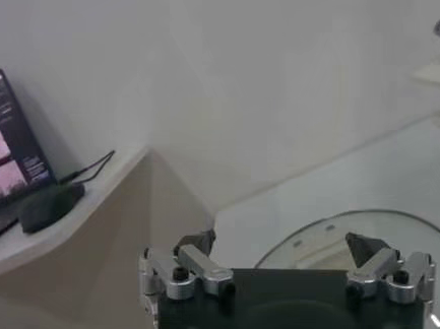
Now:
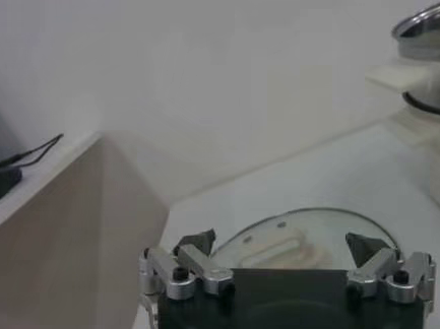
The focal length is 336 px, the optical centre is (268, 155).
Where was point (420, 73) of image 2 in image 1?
out of view
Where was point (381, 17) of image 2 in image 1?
[417, 15]
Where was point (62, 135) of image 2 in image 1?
[114, 151]
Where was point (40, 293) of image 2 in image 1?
[98, 301]
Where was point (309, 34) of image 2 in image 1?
[344, 37]
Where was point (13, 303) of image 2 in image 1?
[76, 310]
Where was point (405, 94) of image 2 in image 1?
out of view
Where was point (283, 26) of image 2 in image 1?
[317, 33]
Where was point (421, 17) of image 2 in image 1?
out of view
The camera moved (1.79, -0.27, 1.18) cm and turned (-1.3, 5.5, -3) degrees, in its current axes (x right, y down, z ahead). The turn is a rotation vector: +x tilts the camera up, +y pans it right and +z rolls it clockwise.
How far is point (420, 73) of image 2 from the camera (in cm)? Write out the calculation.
In image 1: out of view, so can't triangulate
Estimated depth ~ 29.7 cm
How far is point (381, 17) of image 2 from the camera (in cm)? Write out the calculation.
In image 1: (417, 15)
Lens distortion: small
Without the rotation = (417, 15) rotated by (1.3, -5.5, 3) degrees = (388, 18)
Disparity in x = 388 - 381 = 7 px, too small to triangulate
Estimated depth ~ 62.0 cm
